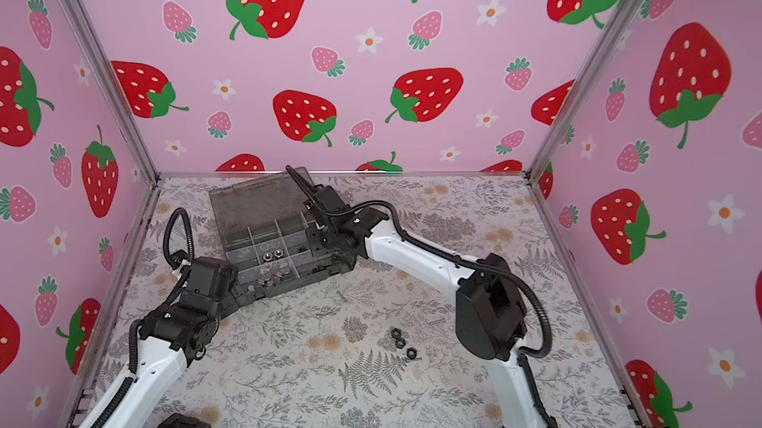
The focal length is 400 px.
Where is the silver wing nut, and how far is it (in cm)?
(266, 282), 98.2 cm
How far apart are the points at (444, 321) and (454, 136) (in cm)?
54.3
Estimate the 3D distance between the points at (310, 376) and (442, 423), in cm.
28.0
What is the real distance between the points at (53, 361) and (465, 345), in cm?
83.0
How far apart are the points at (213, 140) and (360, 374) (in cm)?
75.6
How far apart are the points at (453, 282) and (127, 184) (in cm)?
99.7
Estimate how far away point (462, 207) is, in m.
1.159
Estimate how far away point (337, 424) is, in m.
0.799
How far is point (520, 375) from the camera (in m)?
0.594
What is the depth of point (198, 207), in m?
1.156
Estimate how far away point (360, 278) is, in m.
1.008
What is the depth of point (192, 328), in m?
0.549
